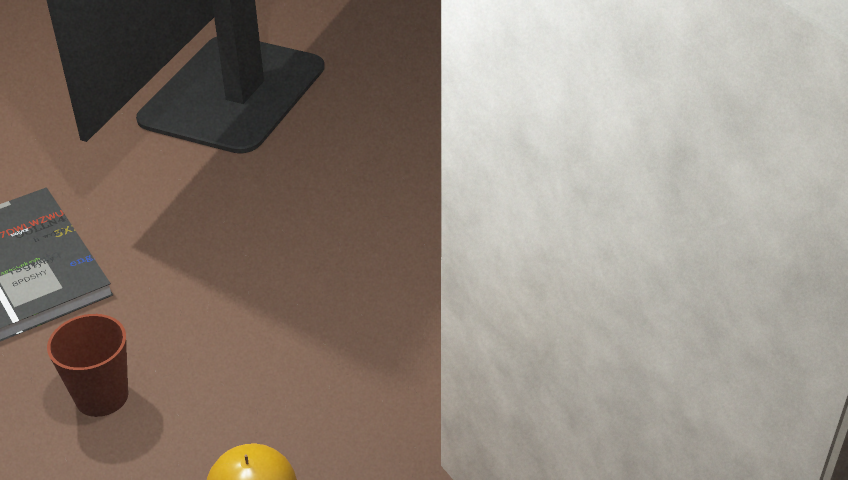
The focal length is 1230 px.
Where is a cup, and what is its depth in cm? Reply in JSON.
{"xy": [87, 350], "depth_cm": 117.5}
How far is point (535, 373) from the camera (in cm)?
89.1
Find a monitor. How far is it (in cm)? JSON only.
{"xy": [199, 91], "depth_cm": 154.8}
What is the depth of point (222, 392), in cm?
118.5
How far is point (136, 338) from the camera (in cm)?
124.0
